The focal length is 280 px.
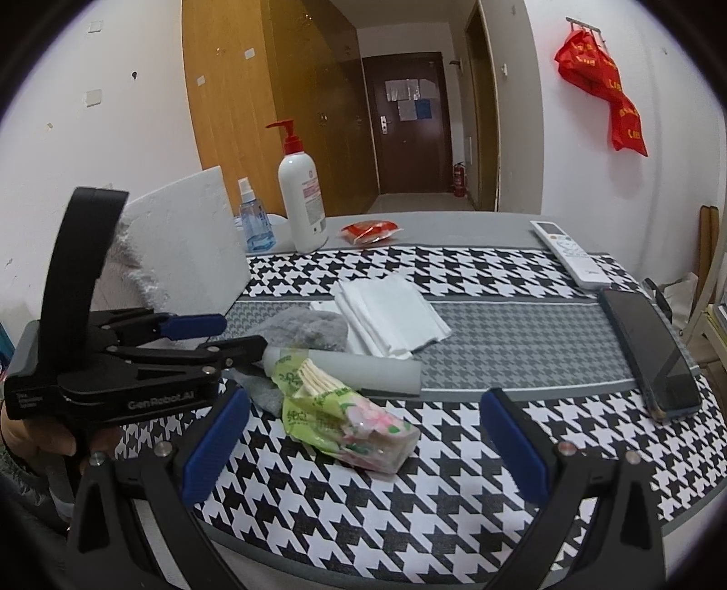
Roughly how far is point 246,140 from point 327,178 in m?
0.750

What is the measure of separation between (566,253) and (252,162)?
1535mm

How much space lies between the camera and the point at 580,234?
1.184 feet

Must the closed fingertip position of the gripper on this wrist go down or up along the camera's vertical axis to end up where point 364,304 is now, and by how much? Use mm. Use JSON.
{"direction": "up", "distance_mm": 41}

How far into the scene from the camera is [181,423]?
0.572 feet

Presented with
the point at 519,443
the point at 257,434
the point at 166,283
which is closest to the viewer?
the point at 519,443

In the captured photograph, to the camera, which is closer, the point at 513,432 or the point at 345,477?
the point at 513,432

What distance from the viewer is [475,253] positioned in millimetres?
333

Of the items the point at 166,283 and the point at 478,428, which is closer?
the point at 478,428

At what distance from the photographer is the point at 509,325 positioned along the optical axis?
0.219 m

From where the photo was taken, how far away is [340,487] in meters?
0.132

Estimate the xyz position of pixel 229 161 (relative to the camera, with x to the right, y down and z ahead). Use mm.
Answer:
(-775, -852, 1311)

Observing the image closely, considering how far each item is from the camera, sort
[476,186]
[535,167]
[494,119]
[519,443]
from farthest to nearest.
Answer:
[476,186]
[494,119]
[535,167]
[519,443]

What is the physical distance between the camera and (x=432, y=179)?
3.430 metres

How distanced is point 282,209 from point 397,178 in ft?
8.449

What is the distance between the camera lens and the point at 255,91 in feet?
3.410

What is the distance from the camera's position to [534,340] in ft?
0.655

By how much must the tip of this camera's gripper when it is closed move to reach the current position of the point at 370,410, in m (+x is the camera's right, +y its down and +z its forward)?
(0.002, 0.014, 0.003)

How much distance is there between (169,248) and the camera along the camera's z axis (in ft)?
0.668

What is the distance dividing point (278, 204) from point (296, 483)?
153.6 cm

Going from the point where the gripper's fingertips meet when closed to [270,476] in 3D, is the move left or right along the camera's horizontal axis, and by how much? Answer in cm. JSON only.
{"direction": "left", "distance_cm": 5.8}

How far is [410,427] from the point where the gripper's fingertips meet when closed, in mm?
34

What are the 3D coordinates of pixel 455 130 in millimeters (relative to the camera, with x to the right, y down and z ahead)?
(1183, -2315, 2940)

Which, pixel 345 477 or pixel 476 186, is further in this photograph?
pixel 476 186

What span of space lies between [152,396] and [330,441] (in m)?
0.096

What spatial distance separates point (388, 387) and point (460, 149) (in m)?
3.829

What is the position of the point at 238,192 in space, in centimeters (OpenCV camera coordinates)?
(-74.3, -68.9, 142.7)
